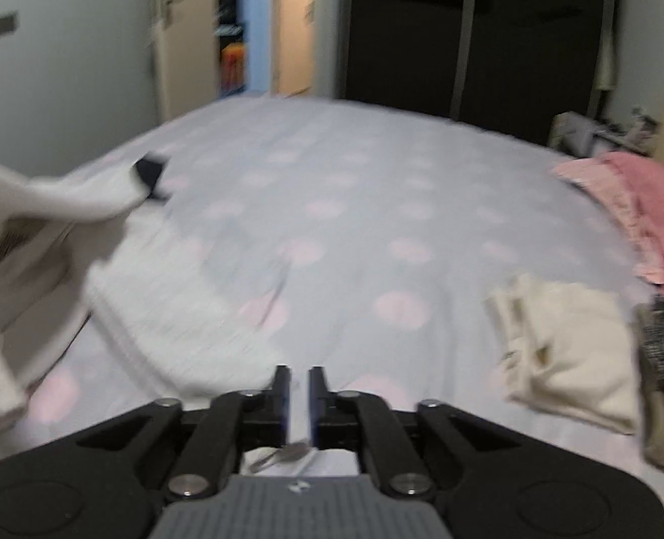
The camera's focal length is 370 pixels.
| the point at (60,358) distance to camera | 34 cm |
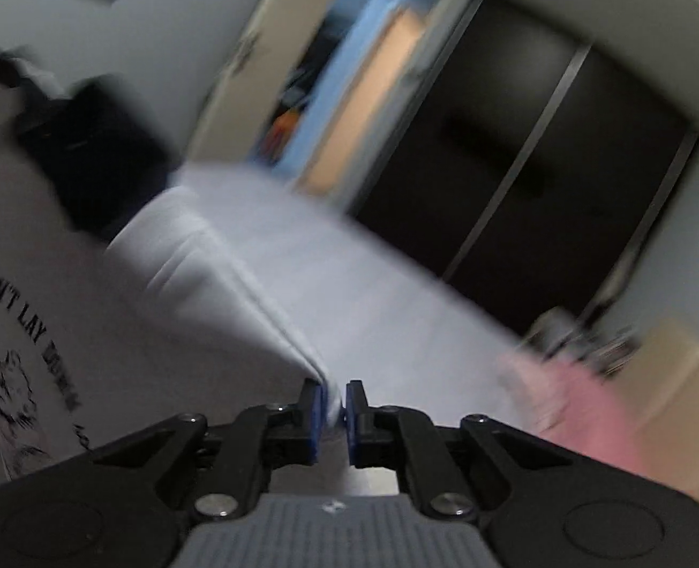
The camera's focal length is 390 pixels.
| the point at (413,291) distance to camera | 139 cm |
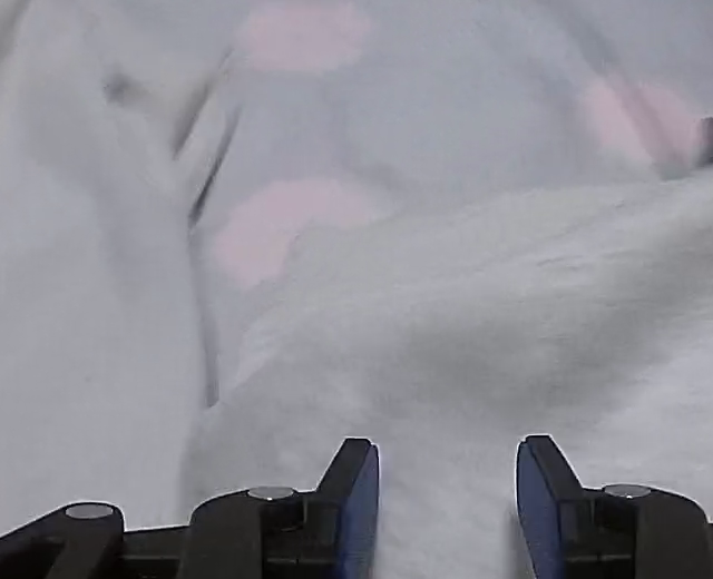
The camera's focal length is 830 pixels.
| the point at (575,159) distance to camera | 36 cm |
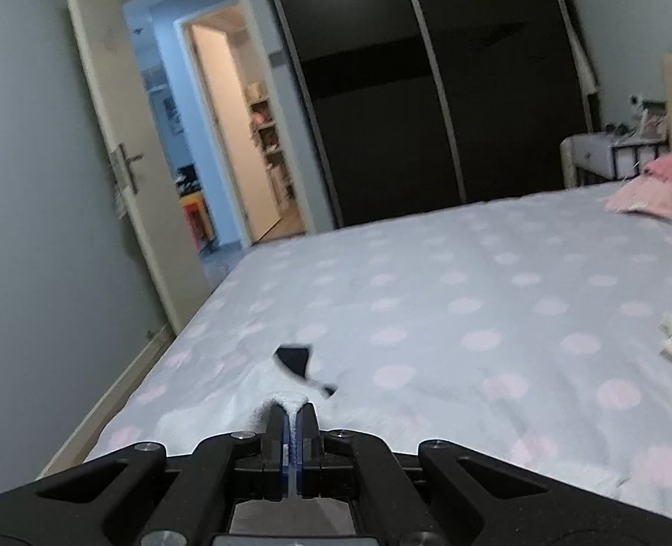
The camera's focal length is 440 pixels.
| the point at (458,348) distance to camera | 73 cm |
